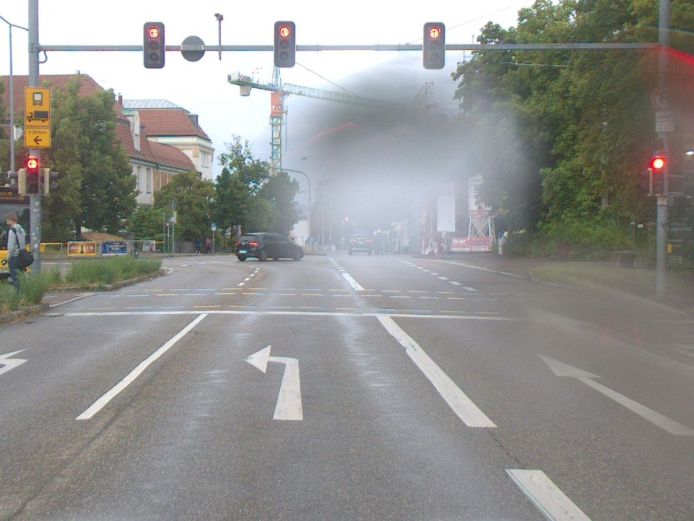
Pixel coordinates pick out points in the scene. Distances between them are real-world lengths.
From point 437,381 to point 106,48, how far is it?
615 inches

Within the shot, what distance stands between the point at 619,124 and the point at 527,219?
27988 mm

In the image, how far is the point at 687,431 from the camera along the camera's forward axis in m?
7.96

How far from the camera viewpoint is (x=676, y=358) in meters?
12.8

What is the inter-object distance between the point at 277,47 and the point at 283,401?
1537 cm

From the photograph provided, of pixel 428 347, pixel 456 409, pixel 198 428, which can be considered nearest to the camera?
pixel 198 428

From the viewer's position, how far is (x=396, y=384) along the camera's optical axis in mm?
10003

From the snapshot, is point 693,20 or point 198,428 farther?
point 693,20

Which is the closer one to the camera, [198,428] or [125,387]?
[198,428]

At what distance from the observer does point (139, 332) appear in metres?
14.5

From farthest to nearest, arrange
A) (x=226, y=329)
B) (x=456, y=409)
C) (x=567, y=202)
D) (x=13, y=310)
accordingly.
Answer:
(x=567, y=202) → (x=13, y=310) → (x=226, y=329) → (x=456, y=409)

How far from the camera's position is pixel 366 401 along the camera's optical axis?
351 inches

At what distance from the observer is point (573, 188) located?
2016 inches

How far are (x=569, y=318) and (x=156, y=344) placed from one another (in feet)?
27.8

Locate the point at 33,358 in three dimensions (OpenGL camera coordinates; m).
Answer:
(-3.85, -1.15, -11.77)

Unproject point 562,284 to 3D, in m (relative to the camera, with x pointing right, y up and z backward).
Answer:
(6.46, -0.69, -29.56)

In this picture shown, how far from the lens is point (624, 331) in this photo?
16029mm

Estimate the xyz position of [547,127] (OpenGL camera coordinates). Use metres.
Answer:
(11.21, 7.12, -54.76)

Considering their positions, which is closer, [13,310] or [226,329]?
[226,329]

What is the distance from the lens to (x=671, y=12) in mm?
25068

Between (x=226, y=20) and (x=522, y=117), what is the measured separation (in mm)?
33556

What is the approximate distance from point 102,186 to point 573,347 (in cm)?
6423

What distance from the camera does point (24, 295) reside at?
17.6m
